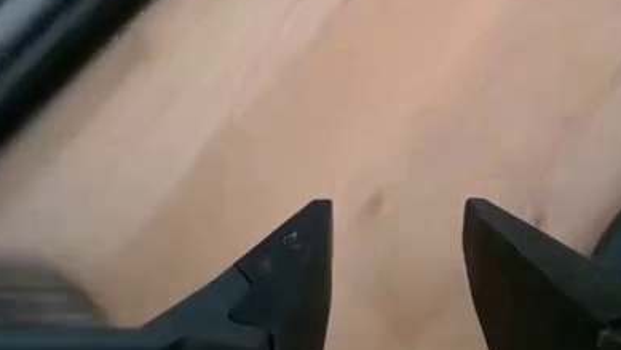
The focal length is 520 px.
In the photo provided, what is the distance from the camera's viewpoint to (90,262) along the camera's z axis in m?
0.184

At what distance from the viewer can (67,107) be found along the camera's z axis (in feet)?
0.661

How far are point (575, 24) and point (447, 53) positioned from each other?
45 millimetres

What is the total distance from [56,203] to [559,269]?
0.574ft

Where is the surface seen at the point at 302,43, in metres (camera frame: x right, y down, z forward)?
(-0.003, -0.048, 0.187)

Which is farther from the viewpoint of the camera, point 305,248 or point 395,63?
point 395,63

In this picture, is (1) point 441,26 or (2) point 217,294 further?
(1) point 441,26

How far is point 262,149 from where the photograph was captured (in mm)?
181

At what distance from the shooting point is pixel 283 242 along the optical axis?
8.5cm

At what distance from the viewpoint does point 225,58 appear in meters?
0.193

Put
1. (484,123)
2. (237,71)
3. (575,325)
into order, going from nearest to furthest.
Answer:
(575,325), (484,123), (237,71)

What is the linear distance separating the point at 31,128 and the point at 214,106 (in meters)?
0.073

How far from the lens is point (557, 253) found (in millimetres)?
75

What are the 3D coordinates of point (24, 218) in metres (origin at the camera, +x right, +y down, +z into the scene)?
(-0.102, 0.015, 0.194)

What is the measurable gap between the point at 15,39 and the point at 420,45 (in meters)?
0.148

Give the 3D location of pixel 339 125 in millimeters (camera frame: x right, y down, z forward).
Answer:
(10, -17, 177)

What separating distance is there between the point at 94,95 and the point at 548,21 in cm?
16.8

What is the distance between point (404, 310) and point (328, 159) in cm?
5.4

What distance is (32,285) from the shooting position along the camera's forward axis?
6.31 inches

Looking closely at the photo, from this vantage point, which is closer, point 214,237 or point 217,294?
point 217,294

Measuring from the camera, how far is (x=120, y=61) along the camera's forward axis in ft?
0.662

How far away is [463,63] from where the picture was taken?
0.172 m

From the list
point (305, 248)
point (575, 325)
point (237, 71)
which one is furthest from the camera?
point (237, 71)
